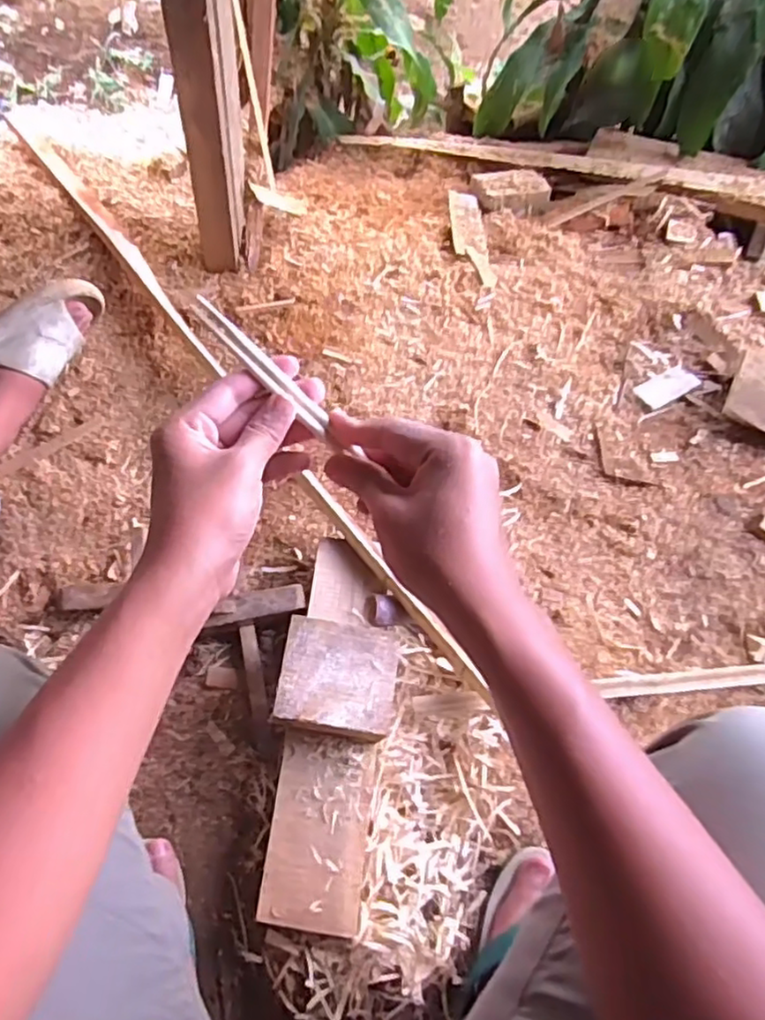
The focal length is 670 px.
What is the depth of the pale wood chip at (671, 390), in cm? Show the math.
Edges: (641, 402), (691, 372)
Physical size ≈ 8.7 cm
Size in pixels = √((691 − 641)² + (402 − 372)²) = 58 px
Distance = focal length × physical size / size in pixels = 670 × 8.7 / 58 = 100.5 cm
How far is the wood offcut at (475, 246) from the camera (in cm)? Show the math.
Edges: (464, 193), (486, 288)
Physical size ≈ 16.7 cm
Size in pixels = √((486 − 464)² + (288 − 193)²) = 98 px
Distance = focal length × physical size / size in pixels = 670 × 16.7 / 98 = 114.2 cm
